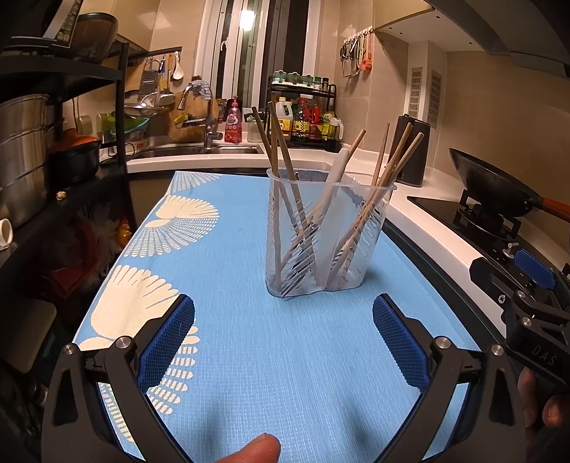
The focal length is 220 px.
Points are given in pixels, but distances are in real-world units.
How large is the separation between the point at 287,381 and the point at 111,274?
0.933 ft

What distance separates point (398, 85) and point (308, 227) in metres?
1.062

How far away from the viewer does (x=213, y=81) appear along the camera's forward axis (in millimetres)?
1175

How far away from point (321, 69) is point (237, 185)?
3.720ft

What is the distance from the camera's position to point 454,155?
44.0 cm

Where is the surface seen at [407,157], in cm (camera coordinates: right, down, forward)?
(13.5, -8.2, 21.2)

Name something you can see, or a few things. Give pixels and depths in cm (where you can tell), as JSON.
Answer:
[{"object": "blue mat", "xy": [285, 359], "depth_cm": 20.2}, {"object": "clear plastic utensil holder", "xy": [352, 265]}, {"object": "white utensil handle", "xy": [337, 170], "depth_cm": 25.1}, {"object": "sink", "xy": [197, 149], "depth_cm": 109.3}]

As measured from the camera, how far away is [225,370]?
0.182 m

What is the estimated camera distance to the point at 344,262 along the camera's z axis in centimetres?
28.4

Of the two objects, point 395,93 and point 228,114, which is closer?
point 395,93

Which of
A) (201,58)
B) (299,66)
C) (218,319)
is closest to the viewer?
(218,319)

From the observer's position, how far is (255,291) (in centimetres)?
28.6

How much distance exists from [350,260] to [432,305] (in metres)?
0.152

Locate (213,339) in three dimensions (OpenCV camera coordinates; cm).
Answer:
(-7.7, 11.6, 21.2)

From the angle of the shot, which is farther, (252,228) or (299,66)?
(299,66)

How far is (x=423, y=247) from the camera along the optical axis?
0.379 metres

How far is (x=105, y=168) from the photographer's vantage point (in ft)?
2.056

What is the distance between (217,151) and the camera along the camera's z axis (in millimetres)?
1094
